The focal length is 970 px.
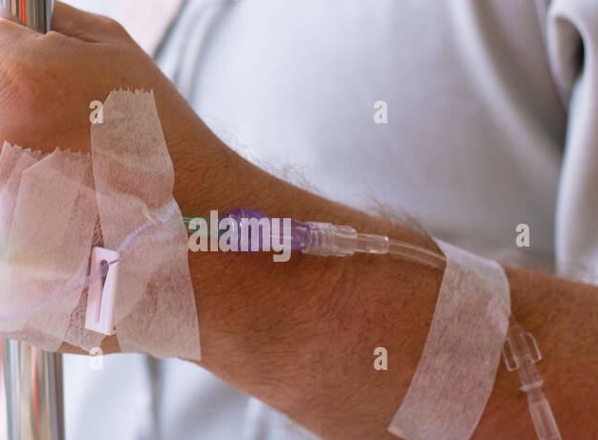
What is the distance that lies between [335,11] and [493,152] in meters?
0.17

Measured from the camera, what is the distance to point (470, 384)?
0.59 m

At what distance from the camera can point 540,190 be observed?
77 cm

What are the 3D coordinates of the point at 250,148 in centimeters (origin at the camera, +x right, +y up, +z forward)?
(-4, 6, 78)

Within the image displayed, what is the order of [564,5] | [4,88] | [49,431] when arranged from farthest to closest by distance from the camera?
[564,5], [49,431], [4,88]

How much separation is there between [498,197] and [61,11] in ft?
1.25

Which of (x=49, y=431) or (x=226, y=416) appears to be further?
(x=226, y=416)

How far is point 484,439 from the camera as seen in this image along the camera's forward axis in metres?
0.61

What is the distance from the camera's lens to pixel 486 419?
0.60 m

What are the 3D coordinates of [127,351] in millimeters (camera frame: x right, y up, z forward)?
(-91, -69, 505)

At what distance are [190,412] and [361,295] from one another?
11.5 inches

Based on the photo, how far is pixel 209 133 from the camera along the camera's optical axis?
1.74 ft

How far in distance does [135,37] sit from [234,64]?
120 millimetres

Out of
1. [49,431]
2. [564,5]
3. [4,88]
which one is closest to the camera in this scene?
[4,88]

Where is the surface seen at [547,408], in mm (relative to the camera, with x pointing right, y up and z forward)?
(150, -114, 589)

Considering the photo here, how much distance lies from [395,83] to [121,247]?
36 centimetres

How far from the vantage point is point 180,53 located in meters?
0.85

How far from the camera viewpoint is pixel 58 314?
47 centimetres

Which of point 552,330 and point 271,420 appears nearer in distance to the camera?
point 552,330

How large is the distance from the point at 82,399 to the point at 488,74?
451mm

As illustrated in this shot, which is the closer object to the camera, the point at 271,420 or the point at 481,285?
the point at 481,285

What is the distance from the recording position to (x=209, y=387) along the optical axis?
31.3 inches

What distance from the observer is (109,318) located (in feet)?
1.52
